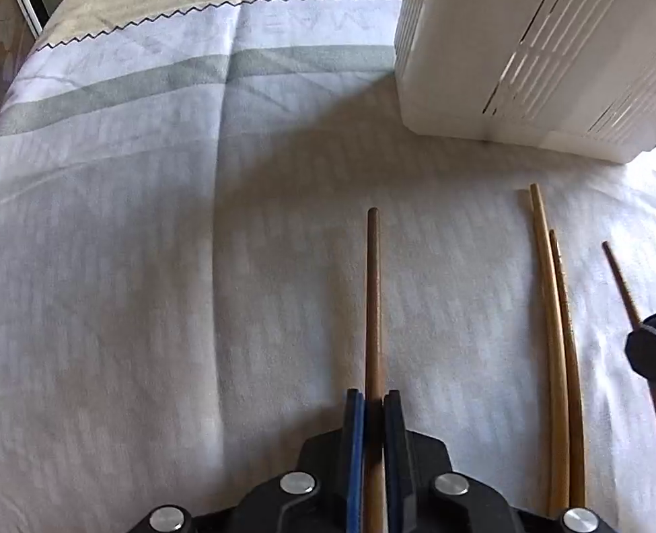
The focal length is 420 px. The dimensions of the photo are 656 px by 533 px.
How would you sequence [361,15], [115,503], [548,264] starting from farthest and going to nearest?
1. [361,15]
2. [548,264]
3. [115,503]

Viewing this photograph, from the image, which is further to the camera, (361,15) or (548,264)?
(361,15)

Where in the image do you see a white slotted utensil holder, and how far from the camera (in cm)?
(563,17), 9.9 cm

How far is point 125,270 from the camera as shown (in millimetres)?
144

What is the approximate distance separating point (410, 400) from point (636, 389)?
101 mm

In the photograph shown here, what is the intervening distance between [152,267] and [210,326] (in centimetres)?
3.3

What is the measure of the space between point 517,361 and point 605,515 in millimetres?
77

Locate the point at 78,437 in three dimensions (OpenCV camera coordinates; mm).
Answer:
(-92, 58, 120)

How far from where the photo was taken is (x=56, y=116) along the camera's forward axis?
173 millimetres

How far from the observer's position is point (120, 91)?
17.8 cm

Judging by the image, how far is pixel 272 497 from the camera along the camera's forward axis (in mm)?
72

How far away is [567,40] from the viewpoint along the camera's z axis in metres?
0.108

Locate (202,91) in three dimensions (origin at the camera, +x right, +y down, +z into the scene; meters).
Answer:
(-0.060, -0.082, 0.177)

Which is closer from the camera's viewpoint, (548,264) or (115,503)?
(115,503)

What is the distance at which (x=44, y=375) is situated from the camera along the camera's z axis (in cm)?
12.7

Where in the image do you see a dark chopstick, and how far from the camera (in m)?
[372, 279], 0.142 m

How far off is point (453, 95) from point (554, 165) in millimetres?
65

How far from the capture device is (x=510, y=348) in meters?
0.137

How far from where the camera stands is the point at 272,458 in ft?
0.400
